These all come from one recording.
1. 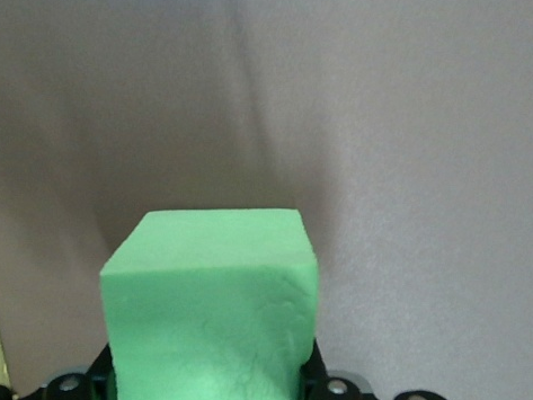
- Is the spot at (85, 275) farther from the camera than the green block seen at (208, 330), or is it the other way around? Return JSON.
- {"answer": "spot at (85, 275)"}
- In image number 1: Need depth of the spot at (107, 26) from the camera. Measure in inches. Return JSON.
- {"answer_in": 6.3}
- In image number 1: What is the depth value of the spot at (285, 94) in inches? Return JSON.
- {"answer_in": 6.5}
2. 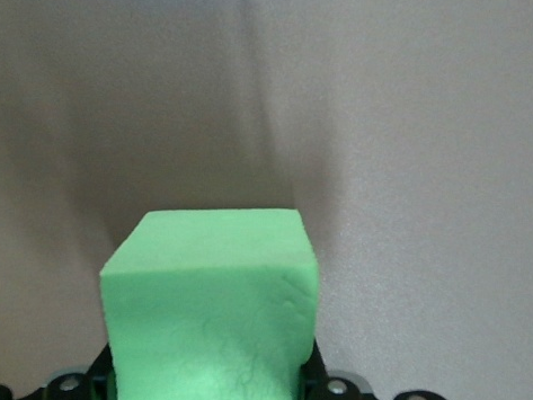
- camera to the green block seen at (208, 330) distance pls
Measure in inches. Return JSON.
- {"answer_in": 4.7}
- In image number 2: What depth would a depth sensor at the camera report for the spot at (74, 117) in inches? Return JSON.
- {"answer_in": 6.6}
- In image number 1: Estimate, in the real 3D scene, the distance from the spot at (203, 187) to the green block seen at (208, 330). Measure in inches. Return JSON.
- {"answer_in": 2.7}
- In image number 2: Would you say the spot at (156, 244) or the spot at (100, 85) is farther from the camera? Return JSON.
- {"answer": "spot at (100, 85)"}
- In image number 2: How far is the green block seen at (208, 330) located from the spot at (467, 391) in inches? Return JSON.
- {"answer_in": 5.5}
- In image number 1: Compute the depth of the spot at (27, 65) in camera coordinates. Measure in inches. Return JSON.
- {"answer_in": 6.4}
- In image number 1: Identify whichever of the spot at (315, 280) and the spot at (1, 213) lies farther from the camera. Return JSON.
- {"answer": "spot at (1, 213)"}
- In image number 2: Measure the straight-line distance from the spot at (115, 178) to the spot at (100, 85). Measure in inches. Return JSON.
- {"answer_in": 1.5}
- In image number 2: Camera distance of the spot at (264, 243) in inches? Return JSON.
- {"answer_in": 5.2}
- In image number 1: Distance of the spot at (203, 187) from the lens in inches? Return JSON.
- {"answer_in": 6.8}
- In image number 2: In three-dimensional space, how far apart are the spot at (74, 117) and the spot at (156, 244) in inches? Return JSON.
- {"answer_in": 2.8}
